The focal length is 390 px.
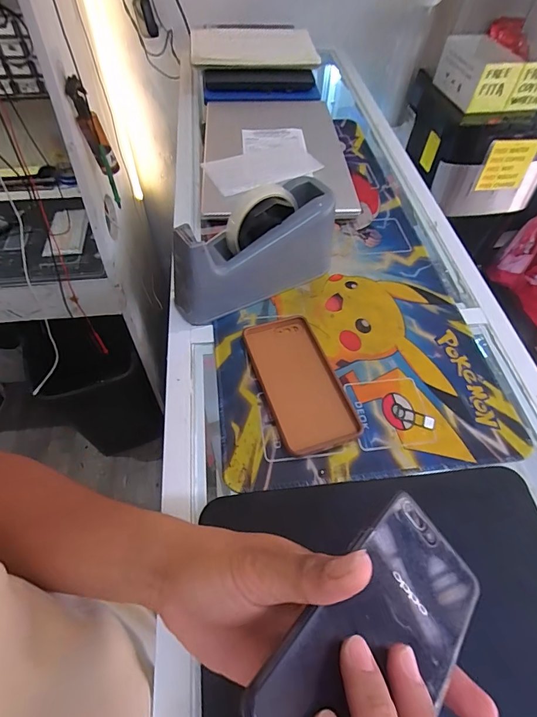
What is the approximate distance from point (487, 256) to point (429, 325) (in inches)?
36.18

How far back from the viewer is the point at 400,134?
999 millimetres

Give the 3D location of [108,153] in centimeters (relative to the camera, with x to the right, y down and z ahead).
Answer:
(-30.6, -39.3, 74.5)

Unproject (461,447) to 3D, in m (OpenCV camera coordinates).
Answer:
(0.185, 0.086, 0.372)

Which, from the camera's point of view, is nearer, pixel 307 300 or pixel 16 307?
pixel 307 300

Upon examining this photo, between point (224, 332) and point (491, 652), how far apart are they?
362 mm

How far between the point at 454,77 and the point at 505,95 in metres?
0.119

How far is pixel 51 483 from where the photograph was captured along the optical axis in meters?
0.311

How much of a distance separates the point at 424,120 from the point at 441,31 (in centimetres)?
16.9

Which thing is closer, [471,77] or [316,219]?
[316,219]

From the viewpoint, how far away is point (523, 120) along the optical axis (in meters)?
0.874

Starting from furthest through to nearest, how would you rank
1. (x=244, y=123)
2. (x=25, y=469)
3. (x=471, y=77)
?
(x=471, y=77)
(x=244, y=123)
(x=25, y=469)

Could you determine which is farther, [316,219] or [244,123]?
[244,123]

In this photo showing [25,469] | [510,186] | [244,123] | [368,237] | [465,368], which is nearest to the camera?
[25,469]

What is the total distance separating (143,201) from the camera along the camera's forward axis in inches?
47.66

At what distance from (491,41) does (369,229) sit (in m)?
0.705

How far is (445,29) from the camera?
33.91 inches

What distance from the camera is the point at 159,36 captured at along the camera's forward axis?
871 mm

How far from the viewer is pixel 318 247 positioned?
446mm

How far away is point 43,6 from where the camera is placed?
19.04 inches

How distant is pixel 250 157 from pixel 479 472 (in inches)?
21.40

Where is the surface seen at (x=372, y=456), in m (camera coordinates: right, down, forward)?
(0.098, 0.092, 0.366)

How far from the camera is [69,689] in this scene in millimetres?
198
